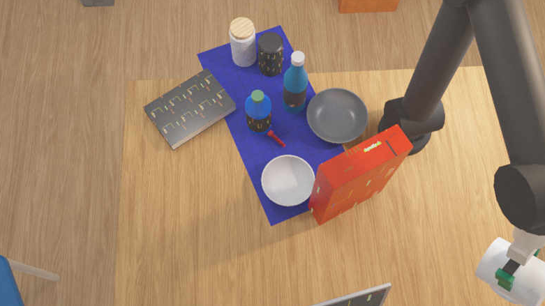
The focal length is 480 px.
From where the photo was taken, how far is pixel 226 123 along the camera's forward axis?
1288 millimetres

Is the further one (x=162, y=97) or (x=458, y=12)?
(x=162, y=97)

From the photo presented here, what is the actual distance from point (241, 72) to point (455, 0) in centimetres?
68.6

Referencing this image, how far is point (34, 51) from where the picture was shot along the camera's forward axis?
242.9cm

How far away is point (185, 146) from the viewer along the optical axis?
126.4 centimetres

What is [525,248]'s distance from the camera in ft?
2.65

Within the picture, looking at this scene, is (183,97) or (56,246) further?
(56,246)

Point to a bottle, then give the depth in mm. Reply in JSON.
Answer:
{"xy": [295, 84], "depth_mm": 1161}

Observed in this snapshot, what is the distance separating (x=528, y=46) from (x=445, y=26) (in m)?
0.17

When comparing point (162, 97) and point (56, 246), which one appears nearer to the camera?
point (162, 97)

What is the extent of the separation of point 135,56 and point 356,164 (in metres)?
1.79

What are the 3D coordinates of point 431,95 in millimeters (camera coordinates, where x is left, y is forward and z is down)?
(-341, 1030, -124)

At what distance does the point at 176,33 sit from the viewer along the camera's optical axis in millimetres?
2470

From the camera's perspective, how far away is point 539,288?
836 millimetres

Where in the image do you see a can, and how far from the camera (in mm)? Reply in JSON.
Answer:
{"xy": [270, 54], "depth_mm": 1231}

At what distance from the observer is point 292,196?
1.21 metres

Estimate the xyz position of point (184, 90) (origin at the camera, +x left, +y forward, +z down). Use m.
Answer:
(0.233, 1.289, -0.165)

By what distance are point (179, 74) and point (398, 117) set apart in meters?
1.49

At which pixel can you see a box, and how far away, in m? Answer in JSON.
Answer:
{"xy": [357, 173], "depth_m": 0.917}

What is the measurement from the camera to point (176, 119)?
125.8 centimetres

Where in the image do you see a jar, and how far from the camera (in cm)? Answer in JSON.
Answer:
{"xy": [243, 42], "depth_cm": 123.6}
